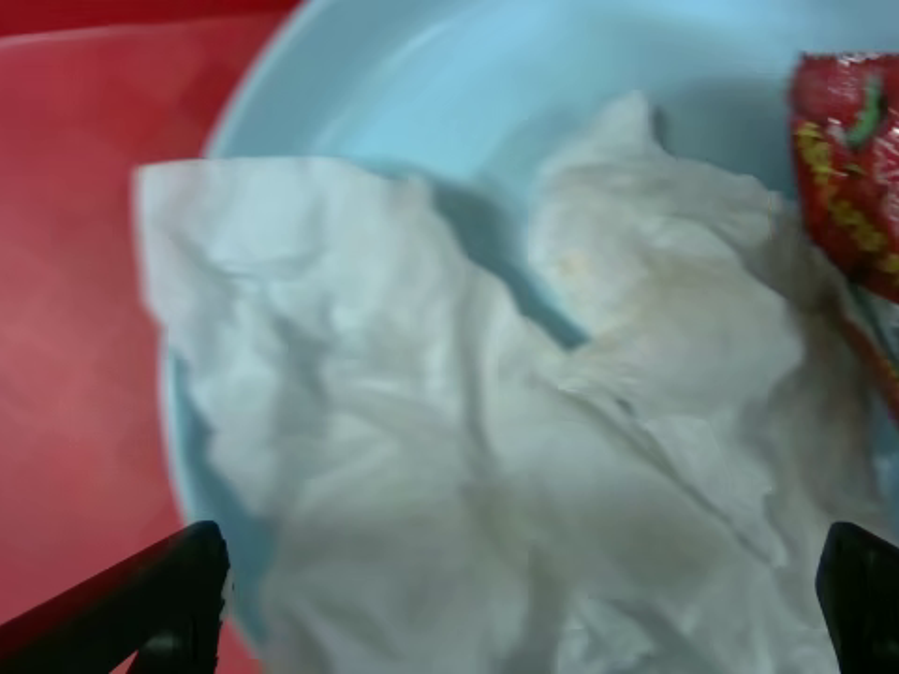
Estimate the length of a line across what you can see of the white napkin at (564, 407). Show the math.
True size ~ 13.4 cm
Opposite edges: (211, 459), (851, 366)
Size in the image = sqrt((851 - 211)**2 + (459 - 366)**2) = 647 px
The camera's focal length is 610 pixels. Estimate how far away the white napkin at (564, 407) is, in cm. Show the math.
Depth = focal length * true size / size in the image = 610 * 13.4 / 647 = 12.6 cm
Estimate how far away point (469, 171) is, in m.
0.124
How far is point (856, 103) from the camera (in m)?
0.113
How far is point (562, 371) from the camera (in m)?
0.127
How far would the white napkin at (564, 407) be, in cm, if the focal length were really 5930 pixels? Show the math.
Depth = focal length * true size / size in the image = 5930 * 13.4 / 647 = 122.8 cm
